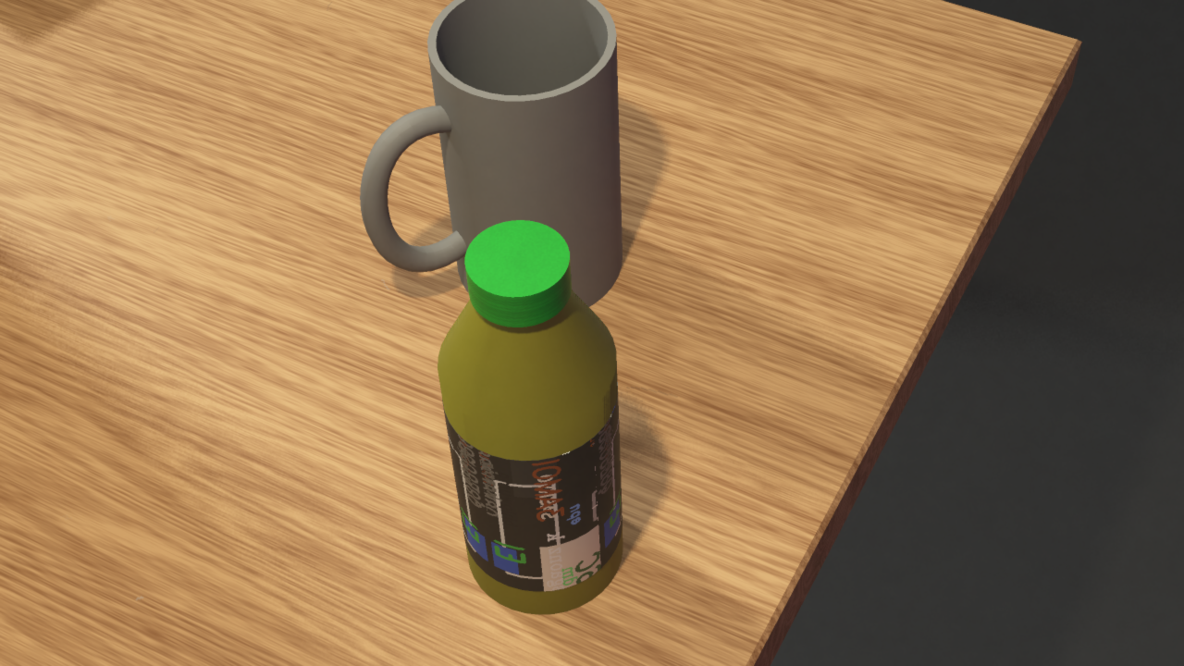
Operator: Estimate the distance from the camera to the mug seen at (515, 136).
Robot: Its depth is about 23.3 inches.
Operator: For this image, is the camera closer to the spot at pixel (225, 241) or not, when compared with the bottle seen at (533, 425)?
Robot: no
Operator: distance camera the spot at pixel (436, 410)
Robot: It's roughly 25.2 inches from the lens.
Operator: depth of the spot at pixel (623, 109)
Robot: About 29.3 inches from the camera.
Operator: Is the camera more than 40 inches away from the spot at pixel (494, 459)?
Robot: no
Operator: Which one is closer to the lens, the spot at pixel (573, 326) or the spot at pixel (780, 502), in this image?
Robot: That's the spot at pixel (573, 326).
Operator: Estimate the distance from the camera to the spot at pixel (447, 484).
Robot: 24.3 inches or so.
Operator: How long would a straight line from the bottle seen at (533, 425) to the mug seen at (515, 136) be?
Robot: My estimate is 5.2 inches.
